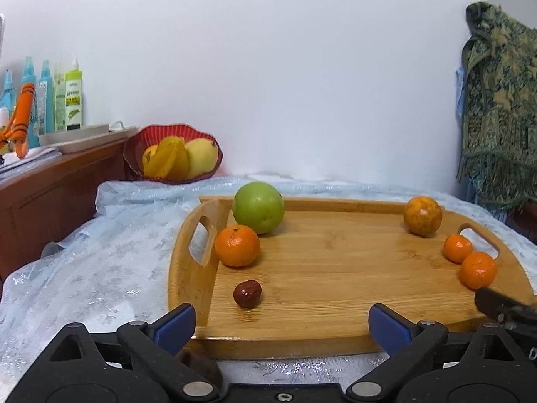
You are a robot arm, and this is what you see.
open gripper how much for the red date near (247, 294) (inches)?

0.9 in

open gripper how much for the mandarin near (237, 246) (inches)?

1.6 in

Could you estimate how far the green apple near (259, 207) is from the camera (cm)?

30.3 cm

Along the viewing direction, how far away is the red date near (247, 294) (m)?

0.212 m

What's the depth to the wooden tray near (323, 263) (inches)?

11.2 in

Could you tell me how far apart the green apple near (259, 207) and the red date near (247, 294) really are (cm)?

11.8 cm

